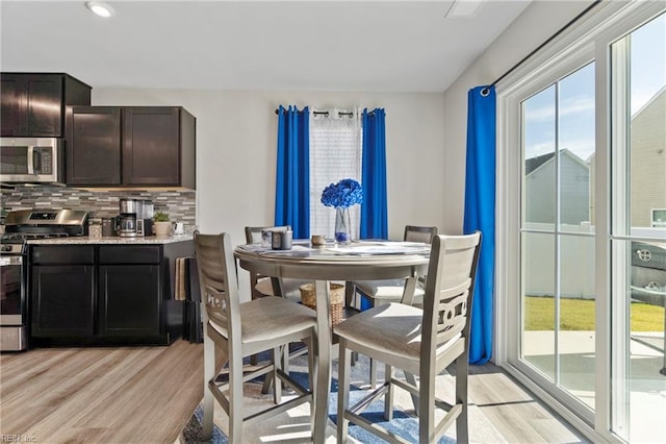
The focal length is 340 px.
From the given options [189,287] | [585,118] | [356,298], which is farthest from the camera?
[356,298]

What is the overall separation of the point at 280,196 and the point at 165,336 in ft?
5.32

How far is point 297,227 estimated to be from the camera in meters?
3.49

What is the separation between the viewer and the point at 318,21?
7.52 feet

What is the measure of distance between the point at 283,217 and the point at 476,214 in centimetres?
182

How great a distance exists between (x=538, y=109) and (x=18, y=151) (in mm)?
4222

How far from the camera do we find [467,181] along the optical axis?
2.65 metres

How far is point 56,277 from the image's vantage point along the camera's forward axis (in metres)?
2.93

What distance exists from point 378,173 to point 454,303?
233cm

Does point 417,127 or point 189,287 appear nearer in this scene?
point 189,287

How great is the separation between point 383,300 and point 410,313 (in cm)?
61

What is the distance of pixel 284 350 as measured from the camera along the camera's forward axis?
7.16ft

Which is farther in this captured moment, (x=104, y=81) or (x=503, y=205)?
(x=104, y=81)

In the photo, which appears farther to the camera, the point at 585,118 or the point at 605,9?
the point at 585,118

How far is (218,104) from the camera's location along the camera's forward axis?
358cm

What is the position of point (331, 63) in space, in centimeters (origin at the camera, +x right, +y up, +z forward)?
(-1, 135, 294)

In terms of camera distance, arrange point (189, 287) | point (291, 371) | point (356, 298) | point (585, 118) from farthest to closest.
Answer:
1. point (356, 298)
2. point (189, 287)
3. point (291, 371)
4. point (585, 118)

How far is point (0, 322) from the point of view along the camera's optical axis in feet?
9.32

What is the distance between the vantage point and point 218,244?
1.44 m

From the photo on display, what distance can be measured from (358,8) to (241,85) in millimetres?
1711

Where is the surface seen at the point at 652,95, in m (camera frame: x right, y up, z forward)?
(1.38, 0.54, 1.49)

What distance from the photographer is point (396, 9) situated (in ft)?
7.10

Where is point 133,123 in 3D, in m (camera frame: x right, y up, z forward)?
(-1.84, 0.91, 3.19)
